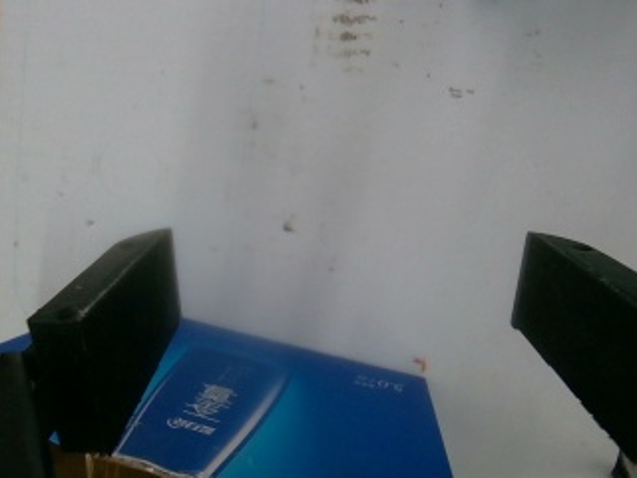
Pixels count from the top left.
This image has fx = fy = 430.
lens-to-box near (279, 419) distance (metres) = 0.22
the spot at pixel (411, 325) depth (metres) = 0.31
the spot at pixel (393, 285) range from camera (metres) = 0.31
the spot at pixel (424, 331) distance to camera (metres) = 0.31
